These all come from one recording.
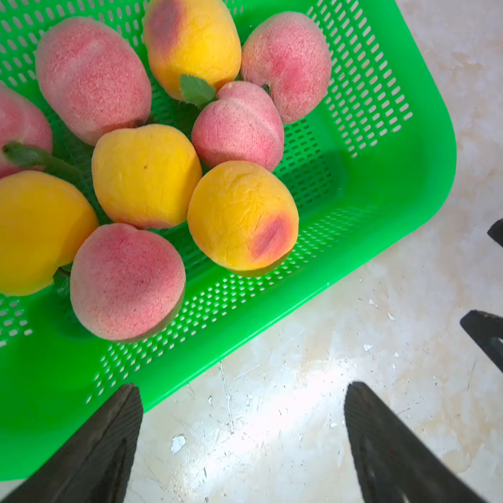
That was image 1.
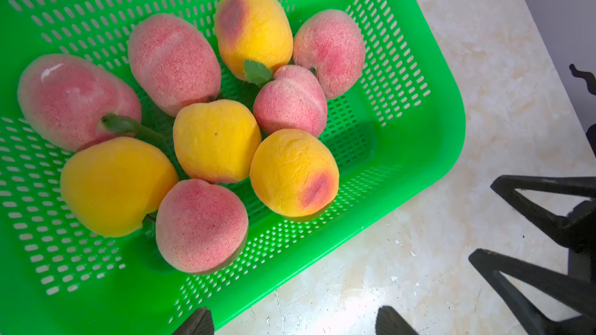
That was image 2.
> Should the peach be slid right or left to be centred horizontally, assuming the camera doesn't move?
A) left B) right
B
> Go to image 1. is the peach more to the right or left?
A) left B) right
A
